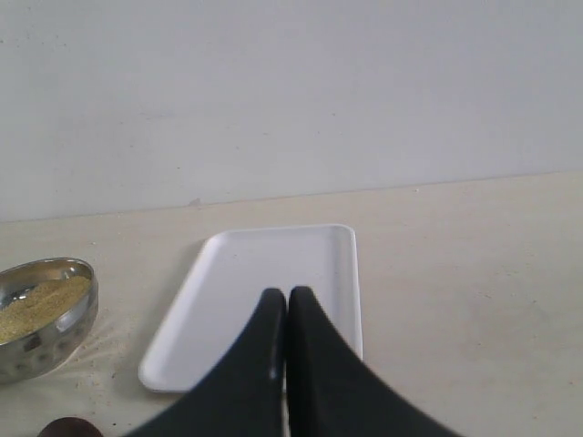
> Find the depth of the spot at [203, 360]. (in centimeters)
41.0
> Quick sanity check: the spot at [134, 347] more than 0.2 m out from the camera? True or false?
true
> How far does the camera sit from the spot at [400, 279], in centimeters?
48.2
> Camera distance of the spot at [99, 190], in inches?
28.5
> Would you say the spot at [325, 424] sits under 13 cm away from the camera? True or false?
true
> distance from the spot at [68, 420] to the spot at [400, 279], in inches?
13.0
